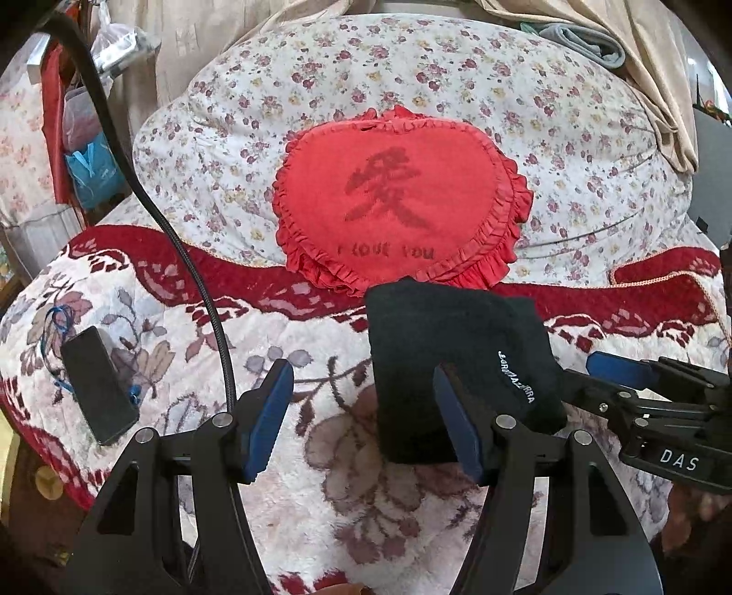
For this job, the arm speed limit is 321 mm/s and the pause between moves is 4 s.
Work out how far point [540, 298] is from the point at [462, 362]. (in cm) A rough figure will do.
23 centimetres
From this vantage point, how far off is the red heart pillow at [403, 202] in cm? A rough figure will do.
37 centimetres
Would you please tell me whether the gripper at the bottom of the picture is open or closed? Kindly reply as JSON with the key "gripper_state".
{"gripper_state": "open"}
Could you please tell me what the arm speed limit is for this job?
The arm speed limit is 321 mm/s.
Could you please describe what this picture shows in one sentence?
A gripper with two fingers reaches over a flower-patterned bed cover holding a folded black cloth item, a dark phone and a red frilled cushion, with another gripper device partly visible at the right.
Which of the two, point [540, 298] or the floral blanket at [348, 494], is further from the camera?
point [540, 298]
